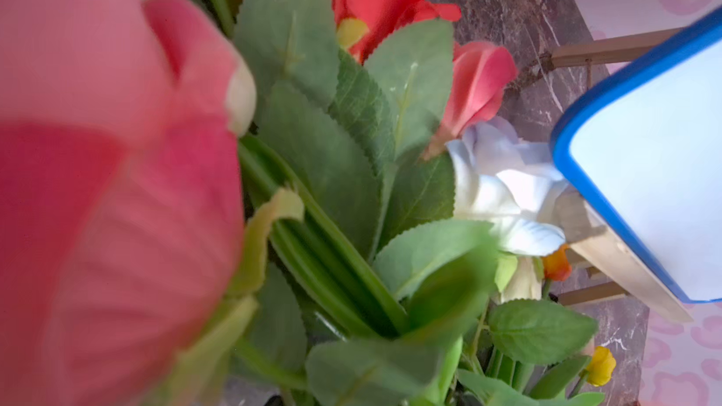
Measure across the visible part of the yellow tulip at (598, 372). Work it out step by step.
Actual size ~ 4.2 cm
Edge pixels: (592, 385), (609, 350)
Apparent size = sqrt((609 - 592)**2 + (385 - 350)**2) = 39 px
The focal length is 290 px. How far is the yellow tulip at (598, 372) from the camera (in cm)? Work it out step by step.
Distance = focal length * actual size / apparent size = 290 * 4.2 / 39 = 31.2 cm
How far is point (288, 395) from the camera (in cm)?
9.0
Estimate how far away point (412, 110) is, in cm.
9.7
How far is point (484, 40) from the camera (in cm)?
21.0
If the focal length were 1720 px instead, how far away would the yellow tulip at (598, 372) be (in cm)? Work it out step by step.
Distance = focal length * actual size / apparent size = 1720 * 4.2 / 39 = 185.2 cm
